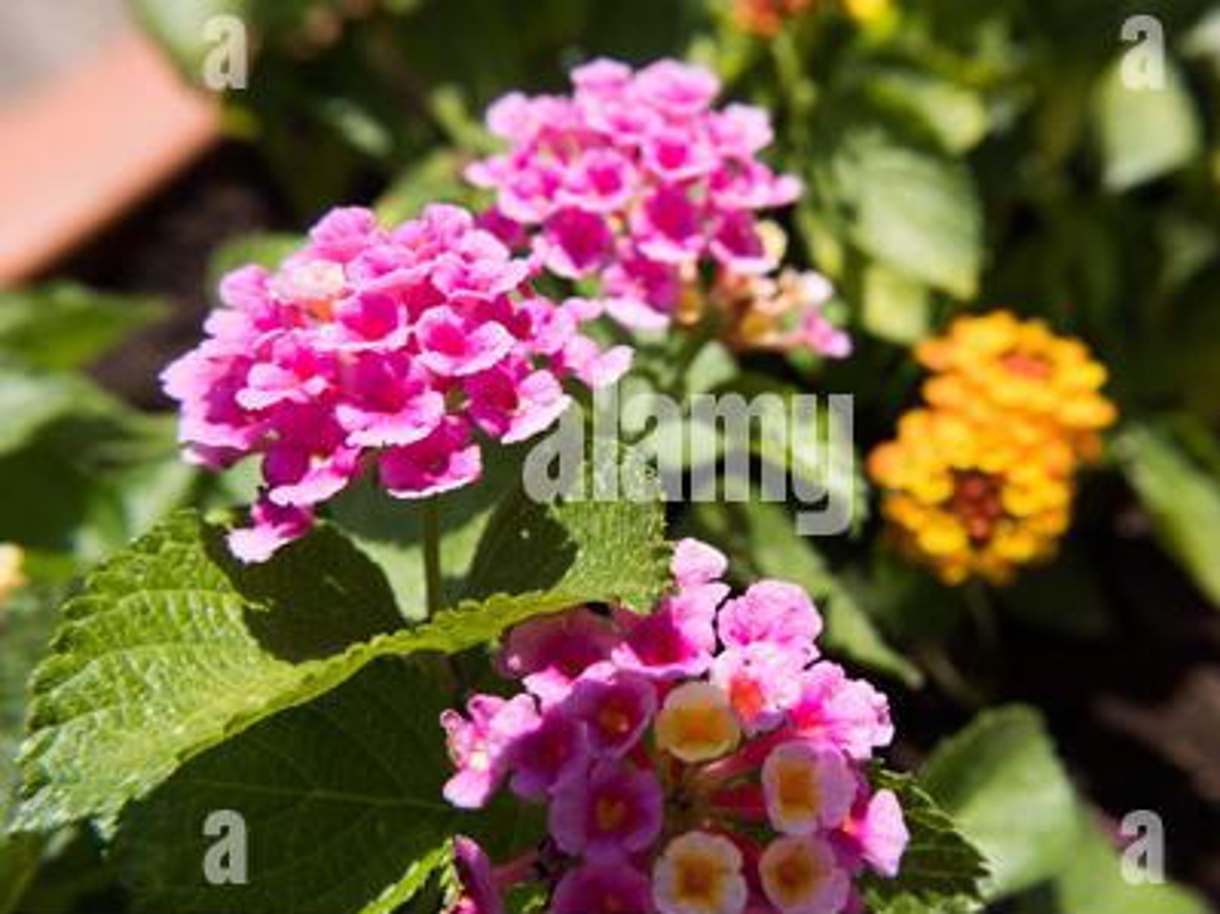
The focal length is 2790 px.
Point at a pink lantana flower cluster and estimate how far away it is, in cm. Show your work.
Pixel: (377, 365)
Edge pixels: (181, 426), (591, 304)
Size in the image = √((591 - 181)² + (426 - 304)²) = 428 px
Actual size ≈ 3.5 cm
Distance = focal length · actual size / size in the image = 2790 · 3.5 / 428 = 22.8 cm
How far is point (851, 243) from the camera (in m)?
0.328
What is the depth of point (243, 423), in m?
0.231
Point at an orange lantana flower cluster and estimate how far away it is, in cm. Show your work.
Pixel: (992, 447)
Edge pixels: (940, 576), (1044, 325)
Size in the image = √((1044 - 940)² + (576 - 325)²) = 272 px
Actual size ≈ 3.0 cm
Distance = focal length · actual size / size in the image = 2790 · 3.0 / 272 = 30.8 cm
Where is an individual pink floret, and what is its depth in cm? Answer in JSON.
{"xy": [558, 652], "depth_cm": 22.4}
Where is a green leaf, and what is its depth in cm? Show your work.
Pixel: (279, 640)
Edge pixels: (35, 713), (658, 518)
Size in the image = √((658 - 35)² + (713 - 518)²) = 653 px
Actual size ≈ 5.3 cm
Distance = focal length · actual size / size in the image = 2790 · 5.3 / 653 = 22.6 cm
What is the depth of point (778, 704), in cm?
21.9
